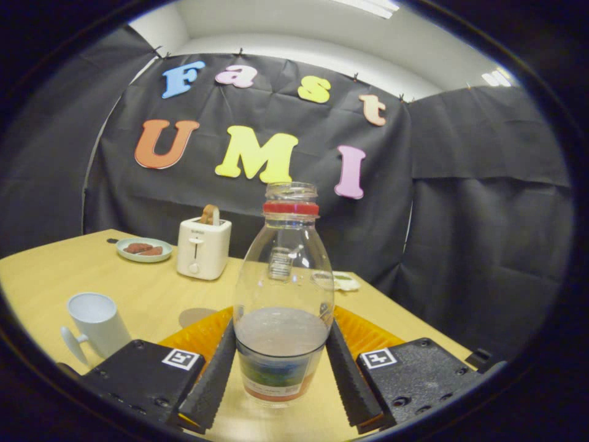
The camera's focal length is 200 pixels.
[request] From this vantage point, how far off is the bottle at (282, 288) in mm? A rough figure will do.
[reply] 94mm
[request] what is distance of the spot at pixel (308, 161) to the camera
[mm] A rough figure will do.
[reply] 912mm
[request] Is the spot at pixel (243, 205) less than 2000mm from the camera?
[reply] yep
[request] Is the spot at pixel (404, 134) out past 700mm from the camera?
[reply] yep
[request] I want to know how far the spot at pixel (200, 151) is from the camera. [mm] A rough figure will do.
[reply] 810mm
[request] What distance is there between the bottle at (282, 288) and the spot at pixel (359, 97) in mm? A rough figure will do.
[reply] 1350mm
